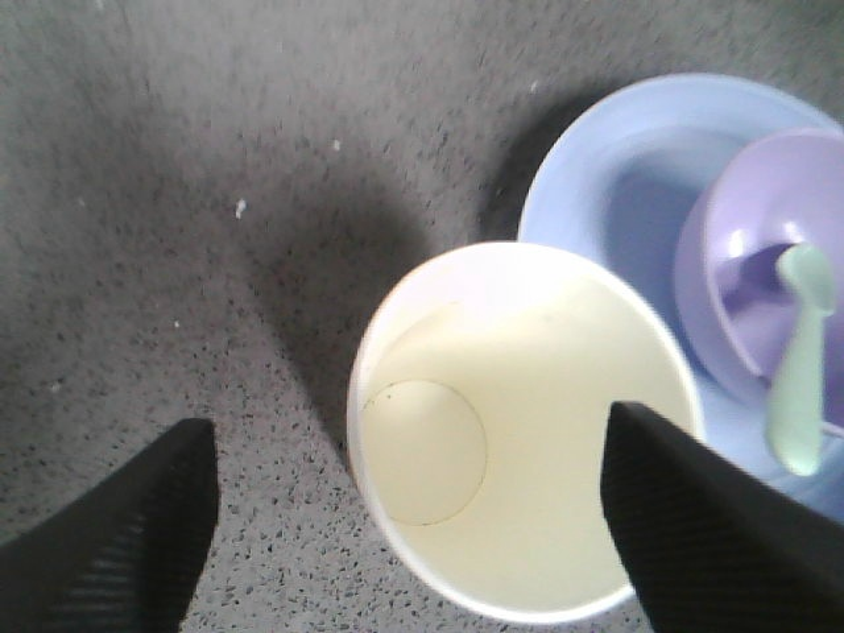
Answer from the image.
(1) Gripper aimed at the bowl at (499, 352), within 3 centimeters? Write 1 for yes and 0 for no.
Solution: 0
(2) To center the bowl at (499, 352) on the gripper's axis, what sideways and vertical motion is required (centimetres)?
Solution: The sideways and vertical offset from the gripper's axis to the bowl at (499, 352) is 3.1 centimeters to the right and 2.8 centimeters down.
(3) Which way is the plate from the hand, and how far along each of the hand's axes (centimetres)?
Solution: 10.2 centimeters to the right, 0.1 centimeters up and 20.7 centimeters forward, relative to the hand.
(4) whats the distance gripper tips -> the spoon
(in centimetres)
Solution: 27.3 centimeters, roughly.
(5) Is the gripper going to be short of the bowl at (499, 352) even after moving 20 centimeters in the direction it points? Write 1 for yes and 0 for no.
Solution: 0
